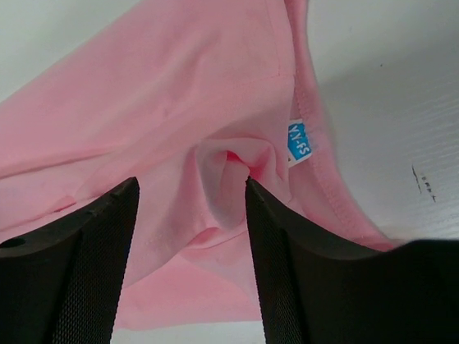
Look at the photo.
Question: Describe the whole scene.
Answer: A crumpled piece of pink fabric lies on a pale, light grey surface, with a small blue and white tag or label showing near its middle. Two dark gripper fingers reach in from the bottom corners, on either side of a raised fold in the fabric.

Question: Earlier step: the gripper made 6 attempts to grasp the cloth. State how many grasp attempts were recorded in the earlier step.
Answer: The earlier step recorded 6 grasp attempts.

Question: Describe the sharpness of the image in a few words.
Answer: Slightly soft and low resolution.

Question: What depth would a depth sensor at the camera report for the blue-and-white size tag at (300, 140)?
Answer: 0.191 metres

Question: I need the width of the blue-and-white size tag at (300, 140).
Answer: 0.013 metres

